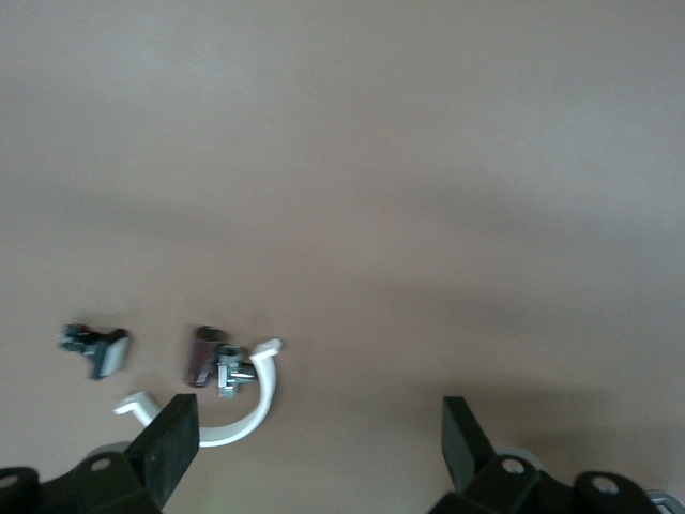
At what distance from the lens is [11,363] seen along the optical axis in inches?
18.19

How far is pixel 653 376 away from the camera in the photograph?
0.474m

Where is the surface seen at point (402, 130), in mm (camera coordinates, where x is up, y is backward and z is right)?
(123, -389, 54)

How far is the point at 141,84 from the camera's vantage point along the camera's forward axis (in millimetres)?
375

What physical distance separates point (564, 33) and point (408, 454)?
475mm

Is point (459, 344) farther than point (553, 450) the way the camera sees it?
No

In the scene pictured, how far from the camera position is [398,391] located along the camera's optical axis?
18.77 inches

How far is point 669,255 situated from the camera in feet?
1.408

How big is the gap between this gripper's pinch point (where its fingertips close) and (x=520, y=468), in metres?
0.083

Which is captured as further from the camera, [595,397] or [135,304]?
[595,397]

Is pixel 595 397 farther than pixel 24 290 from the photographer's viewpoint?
Yes

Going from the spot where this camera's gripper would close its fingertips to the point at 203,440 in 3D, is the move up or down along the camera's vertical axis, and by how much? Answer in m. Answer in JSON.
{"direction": "down", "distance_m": 0.143}

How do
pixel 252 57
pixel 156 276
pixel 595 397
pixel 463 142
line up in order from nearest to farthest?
pixel 252 57
pixel 463 142
pixel 156 276
pixel 595 397

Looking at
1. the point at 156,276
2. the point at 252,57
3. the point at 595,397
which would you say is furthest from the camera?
the point at 595,397

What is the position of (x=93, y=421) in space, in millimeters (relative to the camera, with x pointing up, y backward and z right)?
(-189, -486, -298)

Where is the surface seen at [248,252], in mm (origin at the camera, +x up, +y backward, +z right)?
(10, -425, -99)

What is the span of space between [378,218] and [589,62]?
23.7 centimetres

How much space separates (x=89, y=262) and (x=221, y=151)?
185mm

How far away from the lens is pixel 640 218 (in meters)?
0.417

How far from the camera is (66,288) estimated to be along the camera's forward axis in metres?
0.435

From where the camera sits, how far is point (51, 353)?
0.459 m

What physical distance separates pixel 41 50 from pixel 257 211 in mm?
234

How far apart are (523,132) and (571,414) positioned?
335 millimetres

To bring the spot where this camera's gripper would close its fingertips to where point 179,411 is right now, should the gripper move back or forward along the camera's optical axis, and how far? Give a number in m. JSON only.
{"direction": "back", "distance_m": 0.026}

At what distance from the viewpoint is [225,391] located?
0.455 metres

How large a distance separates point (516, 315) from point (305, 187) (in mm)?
263

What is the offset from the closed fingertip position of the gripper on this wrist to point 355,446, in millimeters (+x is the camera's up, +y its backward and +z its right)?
(-161, -336, 22)
